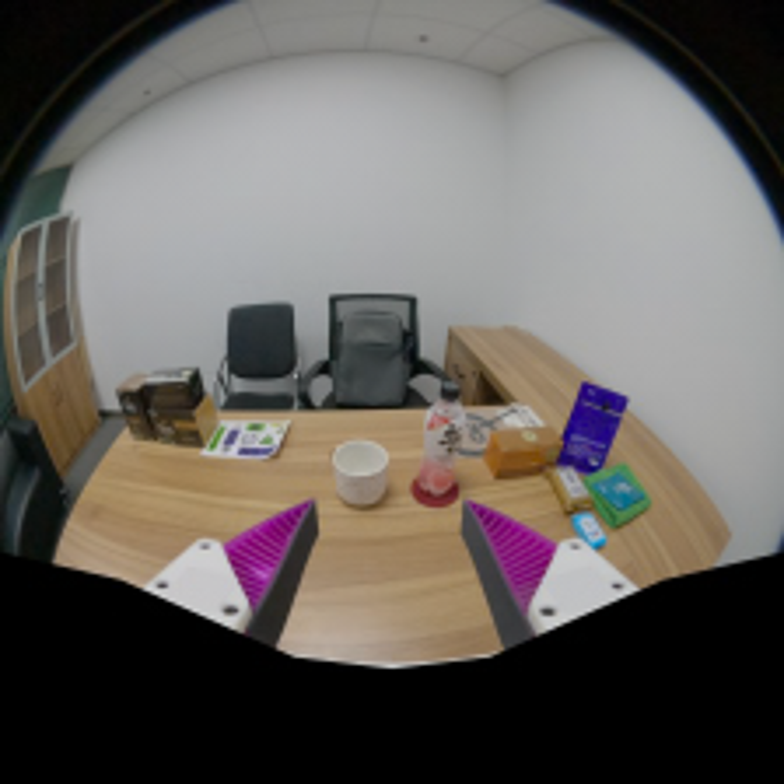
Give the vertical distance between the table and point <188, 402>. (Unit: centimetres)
12.1
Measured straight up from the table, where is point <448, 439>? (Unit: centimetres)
13.9
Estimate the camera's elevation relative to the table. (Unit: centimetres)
41.6
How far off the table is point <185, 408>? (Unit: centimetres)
10.7
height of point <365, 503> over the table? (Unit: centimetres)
1.6
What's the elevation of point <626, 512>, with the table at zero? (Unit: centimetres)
2.5
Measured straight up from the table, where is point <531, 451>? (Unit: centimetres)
6.9
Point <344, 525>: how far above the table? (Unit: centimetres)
0.0
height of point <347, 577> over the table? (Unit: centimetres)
0.0
